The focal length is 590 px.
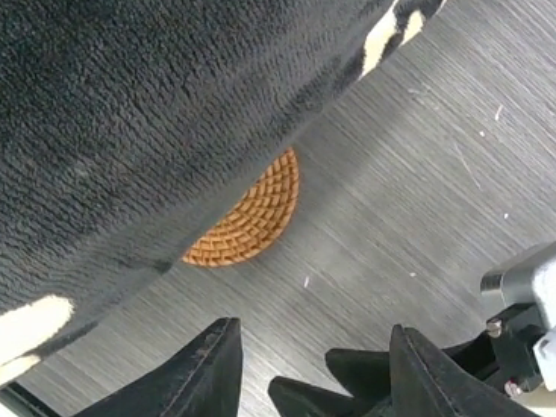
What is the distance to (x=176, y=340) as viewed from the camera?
38.2 centimetres

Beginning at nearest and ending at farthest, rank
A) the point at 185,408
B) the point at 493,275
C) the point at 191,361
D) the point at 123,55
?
the point at 185,408, the point at 191,361, the point at 123,55, the point at 493,275

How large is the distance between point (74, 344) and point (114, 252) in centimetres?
21.3

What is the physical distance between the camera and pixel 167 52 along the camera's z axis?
15.5 centimetres

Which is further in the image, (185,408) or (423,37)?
(423,37)

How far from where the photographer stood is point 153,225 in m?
0.200

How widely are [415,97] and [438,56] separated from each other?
3.0 cm

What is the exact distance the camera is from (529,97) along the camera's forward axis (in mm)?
384

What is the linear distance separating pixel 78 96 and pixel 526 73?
0.323 metres

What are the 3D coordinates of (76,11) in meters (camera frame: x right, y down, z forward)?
(-0.043, -0.042, 0.137)

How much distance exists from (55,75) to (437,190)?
288 millimetres

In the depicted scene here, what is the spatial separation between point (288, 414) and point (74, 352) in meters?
0.165

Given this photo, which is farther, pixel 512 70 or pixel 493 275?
pixel 512 70

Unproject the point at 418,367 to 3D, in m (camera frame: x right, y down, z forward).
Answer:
(0.026, 0.029, 0.105)

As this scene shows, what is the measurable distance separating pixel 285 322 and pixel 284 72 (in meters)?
0.211

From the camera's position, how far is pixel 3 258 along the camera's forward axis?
0.159 m

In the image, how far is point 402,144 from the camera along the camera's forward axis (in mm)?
384

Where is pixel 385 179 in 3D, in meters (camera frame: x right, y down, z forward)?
(0.070, -0.018, 0.383)

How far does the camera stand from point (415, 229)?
0.383m

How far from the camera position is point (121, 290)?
0.739ft

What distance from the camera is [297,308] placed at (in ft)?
1.254

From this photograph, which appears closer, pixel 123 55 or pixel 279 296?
pixel 123 55

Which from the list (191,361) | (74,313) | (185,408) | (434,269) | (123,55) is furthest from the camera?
(434,269)
